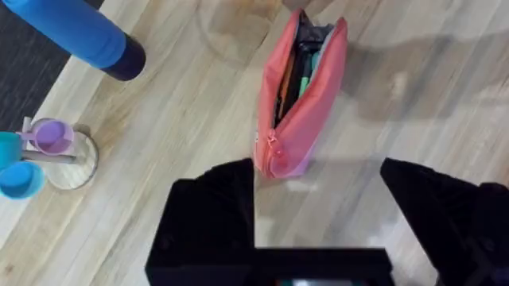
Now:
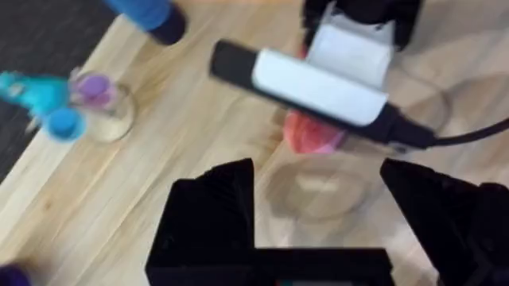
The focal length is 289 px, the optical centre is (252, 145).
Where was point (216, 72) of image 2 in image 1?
moved
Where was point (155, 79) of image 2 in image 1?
[116, 117]
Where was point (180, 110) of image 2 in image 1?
[146, 146]
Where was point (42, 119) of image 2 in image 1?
out of view
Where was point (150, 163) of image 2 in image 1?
[120, 206]
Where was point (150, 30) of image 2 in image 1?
[105, 68]
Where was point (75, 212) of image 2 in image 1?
[42, 270]
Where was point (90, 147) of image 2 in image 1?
[52, 197]
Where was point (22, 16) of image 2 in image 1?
out of view
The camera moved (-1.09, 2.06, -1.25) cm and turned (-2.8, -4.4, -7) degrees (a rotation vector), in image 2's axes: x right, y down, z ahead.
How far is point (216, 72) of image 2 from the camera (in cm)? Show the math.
Same point in image 1: it moved, so can't triangulate
Depth ≈ 20.4 cm
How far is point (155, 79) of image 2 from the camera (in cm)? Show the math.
Same point in image 1: (116, 117)
Lens distortion: small
Without the rotation = (116, 117) rotated by (2.8, 4.4, 7) degrees = (146, 89)
Shift in y = 89 − 79 = 10 px
Pixels from centre = 89 − 145 = -56 px
Depth = (focal length × move down − pixels from centre × move ahead) / shift = (289 × 2.06 − (-56) × (-1.25)) / 10 = (595.34 − 70) / 10 = 525.34 / 10 = 52.5 cm
